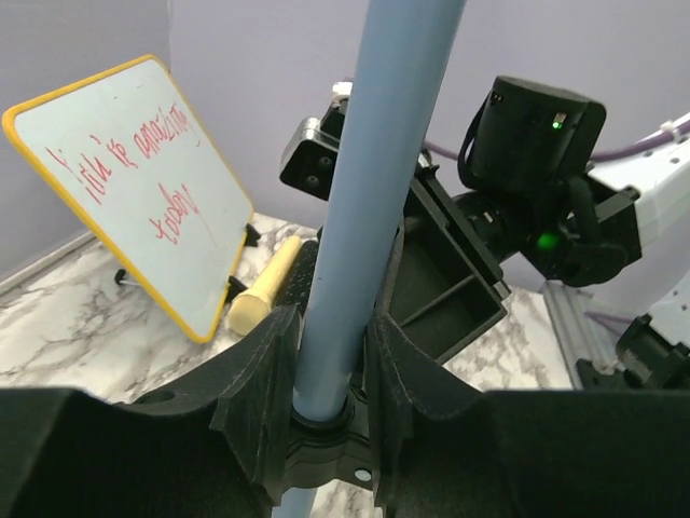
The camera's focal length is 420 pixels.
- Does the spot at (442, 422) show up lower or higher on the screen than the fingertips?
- lower
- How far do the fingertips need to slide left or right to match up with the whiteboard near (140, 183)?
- left by 8.7 inches
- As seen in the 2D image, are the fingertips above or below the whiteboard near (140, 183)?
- below
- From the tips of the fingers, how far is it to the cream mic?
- 15.1 inches
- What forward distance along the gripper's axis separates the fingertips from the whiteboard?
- 11.1 inches
